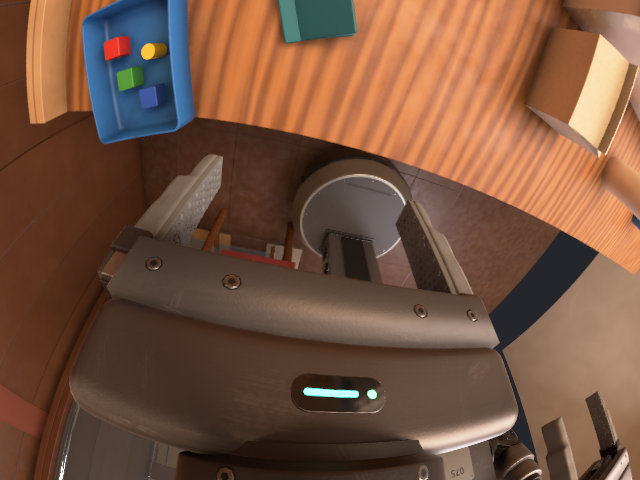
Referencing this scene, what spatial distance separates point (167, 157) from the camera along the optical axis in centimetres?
113.8

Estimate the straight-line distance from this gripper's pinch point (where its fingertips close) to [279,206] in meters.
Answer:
1.232

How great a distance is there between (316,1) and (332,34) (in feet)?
0.127

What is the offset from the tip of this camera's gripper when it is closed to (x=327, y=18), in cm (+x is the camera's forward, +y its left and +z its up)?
(2.9, -1.0, 17.3)

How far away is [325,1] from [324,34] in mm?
34

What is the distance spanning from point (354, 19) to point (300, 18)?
0.056m

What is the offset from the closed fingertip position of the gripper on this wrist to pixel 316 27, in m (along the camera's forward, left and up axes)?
(0.039, 0.001, 0.170)

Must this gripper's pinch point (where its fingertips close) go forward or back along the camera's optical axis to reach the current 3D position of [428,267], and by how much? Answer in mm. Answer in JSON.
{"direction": "back", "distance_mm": 33}

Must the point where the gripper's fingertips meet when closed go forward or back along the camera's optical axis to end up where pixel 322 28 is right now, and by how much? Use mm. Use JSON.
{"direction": "forward", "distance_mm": 38}

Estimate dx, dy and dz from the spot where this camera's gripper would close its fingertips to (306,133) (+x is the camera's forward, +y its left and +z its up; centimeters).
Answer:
(12.9, 1.3, 9.1)

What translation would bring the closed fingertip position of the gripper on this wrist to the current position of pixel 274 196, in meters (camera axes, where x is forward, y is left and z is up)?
(1.165, 0.230, 0.194)

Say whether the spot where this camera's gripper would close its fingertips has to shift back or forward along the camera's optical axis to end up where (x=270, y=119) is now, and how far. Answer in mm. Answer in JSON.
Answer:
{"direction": "forward", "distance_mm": 117}

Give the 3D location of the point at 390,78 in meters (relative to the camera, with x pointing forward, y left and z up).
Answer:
(0.238, -0.076, 0.173)

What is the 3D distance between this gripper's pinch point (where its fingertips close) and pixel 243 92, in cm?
18.0

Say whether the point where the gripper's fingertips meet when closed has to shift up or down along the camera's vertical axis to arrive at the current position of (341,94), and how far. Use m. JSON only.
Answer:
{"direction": "up", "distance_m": 0.127}

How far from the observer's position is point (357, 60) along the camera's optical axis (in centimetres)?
22.6

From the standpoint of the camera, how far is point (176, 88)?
199 millimetres

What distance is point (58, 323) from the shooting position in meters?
0.611

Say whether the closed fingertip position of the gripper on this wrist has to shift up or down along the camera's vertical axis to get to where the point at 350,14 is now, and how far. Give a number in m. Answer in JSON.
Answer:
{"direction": "up", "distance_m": 0.168}

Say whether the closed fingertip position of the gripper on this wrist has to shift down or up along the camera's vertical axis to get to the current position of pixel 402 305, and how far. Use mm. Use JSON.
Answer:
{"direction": "down", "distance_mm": 46}
